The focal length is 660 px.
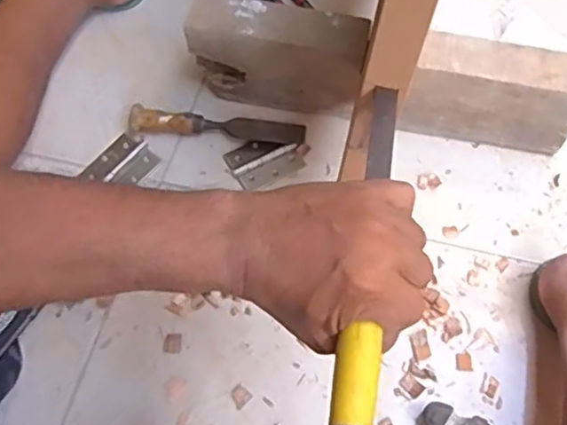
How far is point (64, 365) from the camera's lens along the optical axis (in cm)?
65.8

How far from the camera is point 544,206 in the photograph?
2.362ft

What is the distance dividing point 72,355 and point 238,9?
1.272ft

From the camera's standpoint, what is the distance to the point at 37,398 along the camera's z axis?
64.5 centimetres

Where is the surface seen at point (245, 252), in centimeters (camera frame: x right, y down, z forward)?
(-2.0, 2.2, 37.8)

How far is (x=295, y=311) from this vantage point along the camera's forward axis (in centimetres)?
37.6

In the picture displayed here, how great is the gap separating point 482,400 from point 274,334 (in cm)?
20.8

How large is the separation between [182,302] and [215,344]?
55 mm

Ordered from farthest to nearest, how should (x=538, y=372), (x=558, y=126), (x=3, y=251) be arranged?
(x=558, y=126), (x=538, y=372), (x=3, y=251)

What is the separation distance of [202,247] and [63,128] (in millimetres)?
449

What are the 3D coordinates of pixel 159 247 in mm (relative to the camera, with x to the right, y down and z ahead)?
(-66, 18, 369)

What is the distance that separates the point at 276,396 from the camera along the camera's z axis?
637 mm

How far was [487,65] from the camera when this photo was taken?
2.198 ft

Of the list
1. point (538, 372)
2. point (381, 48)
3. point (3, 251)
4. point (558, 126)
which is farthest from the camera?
point (558, 126)

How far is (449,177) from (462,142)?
0.167 feet

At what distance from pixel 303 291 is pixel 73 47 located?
0.59 metres

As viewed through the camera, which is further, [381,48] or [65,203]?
[381,48]

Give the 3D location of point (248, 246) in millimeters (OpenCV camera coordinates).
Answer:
(-19, 18, 378)

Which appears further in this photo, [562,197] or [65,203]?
[562,197]

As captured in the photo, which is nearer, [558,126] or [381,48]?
[381,48]

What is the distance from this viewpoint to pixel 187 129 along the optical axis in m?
0.75

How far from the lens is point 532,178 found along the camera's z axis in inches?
28.97

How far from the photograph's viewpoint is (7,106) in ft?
2.26
